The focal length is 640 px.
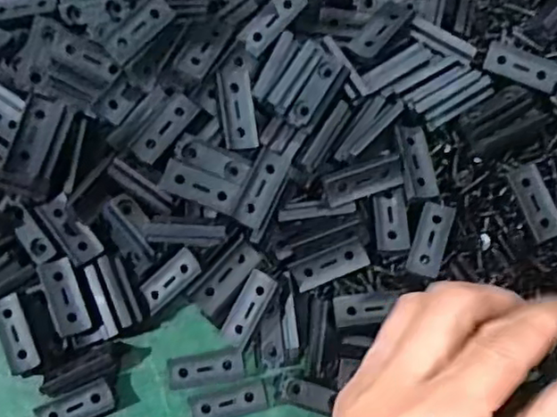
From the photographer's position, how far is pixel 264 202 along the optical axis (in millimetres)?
283

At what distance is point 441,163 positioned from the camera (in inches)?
11.49

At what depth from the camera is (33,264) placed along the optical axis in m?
0.30

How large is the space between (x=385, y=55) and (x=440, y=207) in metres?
0.07

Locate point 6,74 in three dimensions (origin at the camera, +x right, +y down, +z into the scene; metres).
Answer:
(-0.129, -0.063, 0.322)

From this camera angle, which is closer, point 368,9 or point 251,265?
point 251,265

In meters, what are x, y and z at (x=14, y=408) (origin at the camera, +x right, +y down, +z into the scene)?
(-0.121, 0.092, 0.295)

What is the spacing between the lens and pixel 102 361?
292 mm

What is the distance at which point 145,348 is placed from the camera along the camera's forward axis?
29.9cm

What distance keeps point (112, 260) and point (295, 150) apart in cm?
9.8

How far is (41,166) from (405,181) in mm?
163

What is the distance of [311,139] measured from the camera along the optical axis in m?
0.29

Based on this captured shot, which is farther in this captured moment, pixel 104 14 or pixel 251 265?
pixel 104 14

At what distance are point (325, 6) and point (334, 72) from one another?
4.4 centimetres

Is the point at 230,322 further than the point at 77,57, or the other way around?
the point at 77,57

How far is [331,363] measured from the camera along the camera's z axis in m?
0.28

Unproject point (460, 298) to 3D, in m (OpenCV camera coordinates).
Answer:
(0.067, 0.033, 0.227)

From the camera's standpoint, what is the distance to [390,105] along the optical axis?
0.29 meters

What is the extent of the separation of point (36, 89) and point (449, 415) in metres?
0.23

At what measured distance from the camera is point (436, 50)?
0.30m

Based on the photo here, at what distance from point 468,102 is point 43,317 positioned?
21.6 centimetres
